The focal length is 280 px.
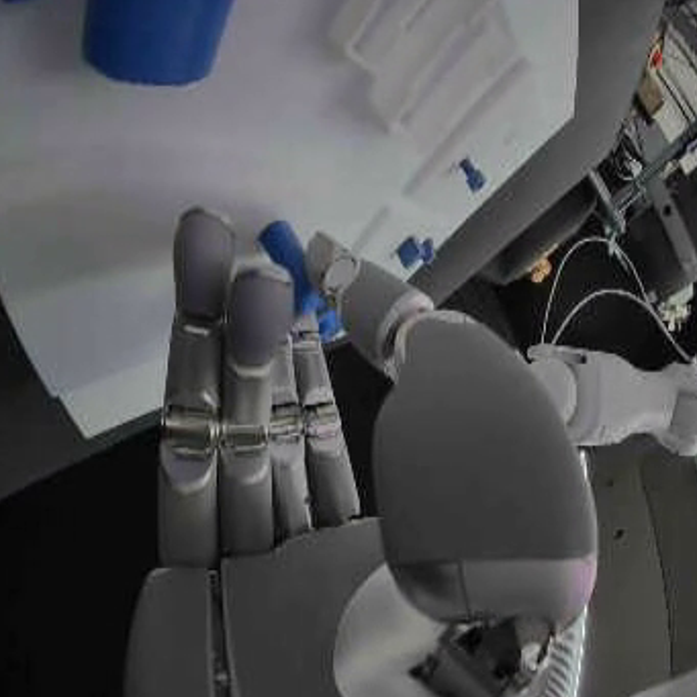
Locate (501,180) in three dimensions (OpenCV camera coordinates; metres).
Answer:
(0.169, -0.152, 0.257)

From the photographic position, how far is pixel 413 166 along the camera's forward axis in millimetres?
170

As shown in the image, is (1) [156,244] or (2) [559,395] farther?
(2) [559,395]

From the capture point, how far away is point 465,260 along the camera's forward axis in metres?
0.501

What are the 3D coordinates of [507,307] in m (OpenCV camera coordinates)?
(1.686, -0.360, 2.609)

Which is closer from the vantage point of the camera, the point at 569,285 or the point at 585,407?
the point at 585,407

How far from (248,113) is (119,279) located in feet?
0.276

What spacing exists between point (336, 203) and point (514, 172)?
24.3cm

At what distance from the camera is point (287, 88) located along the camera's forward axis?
0.087 metres

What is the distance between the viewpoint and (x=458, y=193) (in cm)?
22.9

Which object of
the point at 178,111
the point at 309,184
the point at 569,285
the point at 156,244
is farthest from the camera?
the point at 569,285

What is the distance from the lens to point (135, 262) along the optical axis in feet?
0.339

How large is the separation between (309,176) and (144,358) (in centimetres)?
14.5

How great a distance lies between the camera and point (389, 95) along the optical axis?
0.110 m

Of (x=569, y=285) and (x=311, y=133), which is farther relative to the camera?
(x=569, y=285)

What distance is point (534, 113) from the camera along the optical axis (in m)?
0.166

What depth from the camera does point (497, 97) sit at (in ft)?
0.437

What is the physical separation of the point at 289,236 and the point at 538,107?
0.720 feet

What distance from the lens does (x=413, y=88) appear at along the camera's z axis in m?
0.112

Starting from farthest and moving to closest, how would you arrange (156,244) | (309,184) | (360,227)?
(360,227) > (309,184) > (156,244)

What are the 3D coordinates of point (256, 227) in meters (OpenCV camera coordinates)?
(-0.050, -0.053, 0.141)

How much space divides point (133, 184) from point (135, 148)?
1.3cm

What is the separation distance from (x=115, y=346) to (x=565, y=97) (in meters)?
0.380
